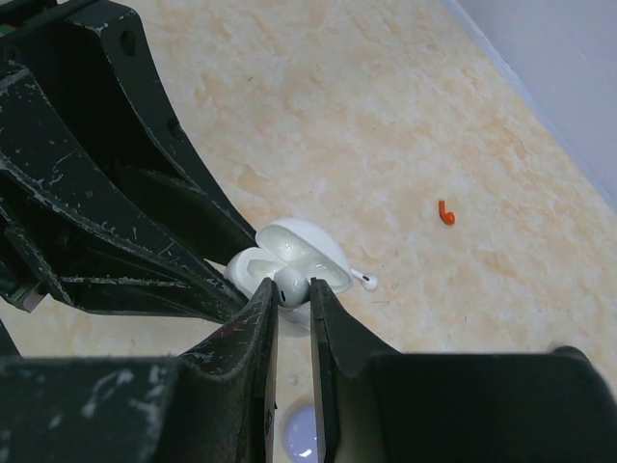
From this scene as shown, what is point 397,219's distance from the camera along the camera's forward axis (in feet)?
1.434

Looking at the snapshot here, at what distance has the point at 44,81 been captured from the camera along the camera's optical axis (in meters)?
0.113

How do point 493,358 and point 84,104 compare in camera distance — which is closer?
point 493,358

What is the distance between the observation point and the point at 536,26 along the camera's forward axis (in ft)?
1.779

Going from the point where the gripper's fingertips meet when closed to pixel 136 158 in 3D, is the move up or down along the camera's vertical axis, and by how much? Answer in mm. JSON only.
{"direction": "up", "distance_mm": 50}

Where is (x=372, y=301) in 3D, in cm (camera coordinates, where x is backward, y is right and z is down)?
(-39.2, 6.7, 6.9)

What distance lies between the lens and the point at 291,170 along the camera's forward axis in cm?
41.8

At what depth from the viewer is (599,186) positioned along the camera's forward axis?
1.858ft

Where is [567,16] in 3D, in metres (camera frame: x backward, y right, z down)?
(-0.509, 0.353, -0.296)

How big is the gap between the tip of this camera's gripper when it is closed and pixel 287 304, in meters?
0.009

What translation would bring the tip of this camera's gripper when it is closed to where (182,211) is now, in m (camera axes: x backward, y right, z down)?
(-0.010, -0.049, -0.030)

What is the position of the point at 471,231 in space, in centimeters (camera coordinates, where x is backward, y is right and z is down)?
(-46.5, 20.2, -0.5)

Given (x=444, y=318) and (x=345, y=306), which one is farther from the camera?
(x=444, y=318)

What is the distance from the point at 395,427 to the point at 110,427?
0.082 feet

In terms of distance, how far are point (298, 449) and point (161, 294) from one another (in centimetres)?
21.6

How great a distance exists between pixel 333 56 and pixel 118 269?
44.4cm

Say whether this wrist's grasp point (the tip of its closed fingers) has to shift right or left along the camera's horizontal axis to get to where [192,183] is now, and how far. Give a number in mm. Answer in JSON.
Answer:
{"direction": "left", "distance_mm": 41}

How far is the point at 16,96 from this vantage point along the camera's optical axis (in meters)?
0.093

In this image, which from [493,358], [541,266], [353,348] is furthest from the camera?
[541,266]

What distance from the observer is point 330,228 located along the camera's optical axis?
407 millimetres

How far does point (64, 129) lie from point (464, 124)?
1.725 ft

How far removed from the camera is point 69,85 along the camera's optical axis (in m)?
0.121

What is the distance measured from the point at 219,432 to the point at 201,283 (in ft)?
0.311

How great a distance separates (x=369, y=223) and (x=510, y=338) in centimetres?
20.8

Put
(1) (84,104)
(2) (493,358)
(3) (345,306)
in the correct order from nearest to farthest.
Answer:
1. (2) (493,358)
2. (1) (84,104)
3. (3) (345,306)

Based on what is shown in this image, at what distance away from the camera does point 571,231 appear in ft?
1.700

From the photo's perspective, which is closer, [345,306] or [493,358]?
[493,358]
